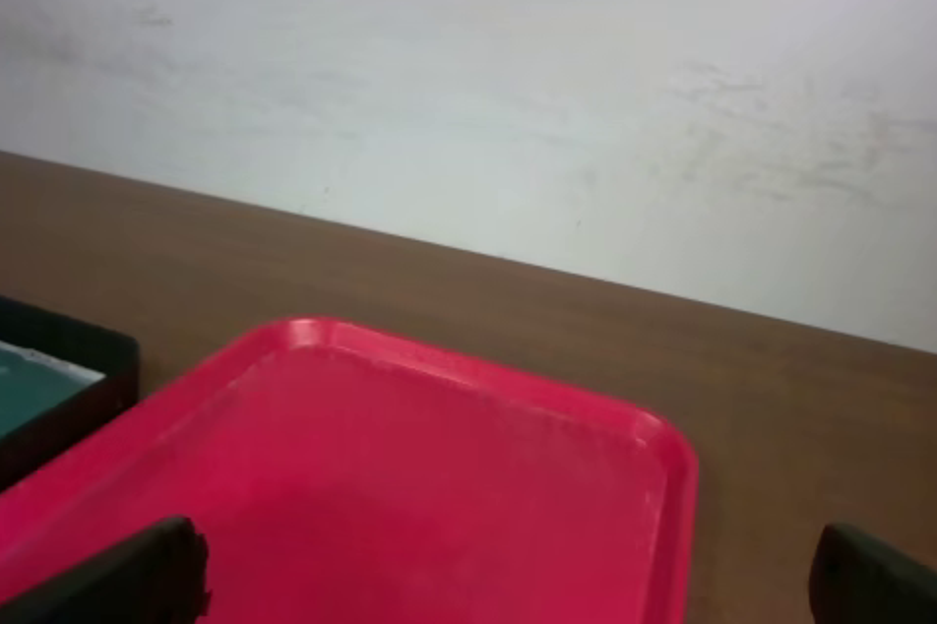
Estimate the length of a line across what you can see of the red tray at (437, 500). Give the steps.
Actual size ≈ 33.1 cm
Opposite edges: (0, 497), (693, 497)
Apparent size = 693 - 0 = 693 px
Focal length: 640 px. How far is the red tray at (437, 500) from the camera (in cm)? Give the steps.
Distance = focal length · actual size / apparent size = 640 · 33.1 / 693 = 30.6 cm
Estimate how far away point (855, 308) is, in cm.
58.3
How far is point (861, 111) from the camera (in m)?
0.514
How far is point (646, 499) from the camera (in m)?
0.359
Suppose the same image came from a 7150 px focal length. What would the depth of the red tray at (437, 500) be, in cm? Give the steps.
Distance = focal length · actual size / apparent size = 7150 · 33.1 / 693 = 341.5 cm
